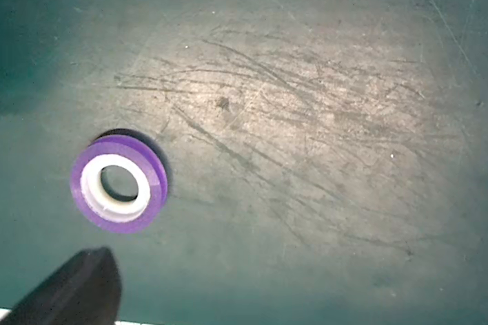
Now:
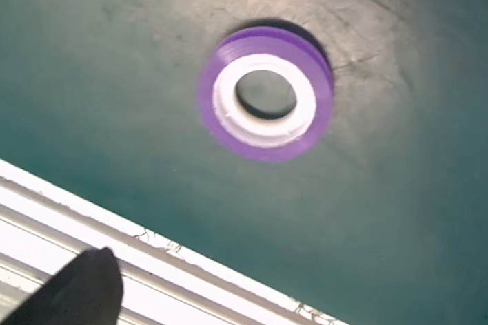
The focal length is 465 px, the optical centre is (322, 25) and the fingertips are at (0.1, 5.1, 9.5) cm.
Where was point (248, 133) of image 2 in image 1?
[123, 215]
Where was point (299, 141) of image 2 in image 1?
[152, 204]
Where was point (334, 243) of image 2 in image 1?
[229, 272]
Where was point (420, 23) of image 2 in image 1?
[180, 86]
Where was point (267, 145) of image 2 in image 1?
[137, 217]
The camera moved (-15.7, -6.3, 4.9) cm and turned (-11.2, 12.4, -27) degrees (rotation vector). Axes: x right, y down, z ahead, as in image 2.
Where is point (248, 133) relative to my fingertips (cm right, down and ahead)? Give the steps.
In image 1: (123, 215)
Lens distortion: small
With the camera's turn undone = (123, 215) rotated by (11.2, -12.4, 27) degrees = (-49, -6)
Disparity in x = -49 - 248 = -297 px
Pixels from centre = -49 - 322 = -371 px
Depth = (focal length * move right - pixels from centre * move ahead) / disparity = (465 * (-15.7) - (-371) * 4.9) / (-297) = (-7300.5 - (-1817.9)) / (-297) = -5482.6 / (-297) = 18.5 cm
Right of the camera ≈ -3.0 cm
Down from the camera ≈ 4.0 cm
Offset = (right, down, depth) - fingertips = (-3.0, 4.0, 18.5) - (0.1, 5.1, 9.5) = (-3.1, -1.1, 9.0) cm
Between the fingers? no
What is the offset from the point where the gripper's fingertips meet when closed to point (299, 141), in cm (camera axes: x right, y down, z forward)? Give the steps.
In image 1: (152, 204)
Lens distortion: small
With the camera's turn undone = (152, 204) rotated by (11.2, -12.4, 27) degrees = (-11, -3)
Disparity in x = -11 - 299 = -310 px
Pixels from centre = -11 - 322 = -333 px
Depth = (focal length * move right - pixels from centre * move ahead) / disparity = (465 * (-15.7) - (-333) * 4.9) / (-310) = (-7300.5 - (-1631.7)) / (-310) = -5668.8 / (-310) = 18.3 cm
Right of the camera ≈ -0.9 cm
Down from the camera ≈ 4.3 cm
Offset = (right, down, depth) - fingertips = (-0.9, 4.3, 18.3) - (0.1, 5.1, 9.5) = (-1.0, -0.8, 8.8) cm
Between the fingers? no
